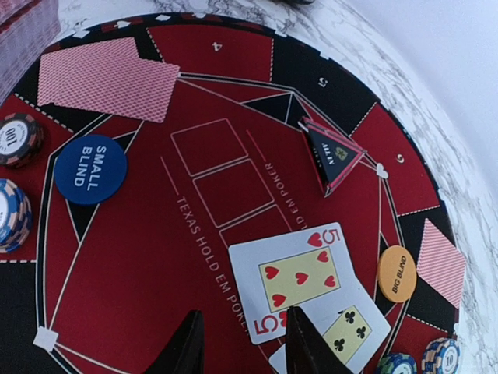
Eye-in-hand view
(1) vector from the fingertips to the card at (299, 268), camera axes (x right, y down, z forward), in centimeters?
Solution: (3.7, 0.3, 7.5)
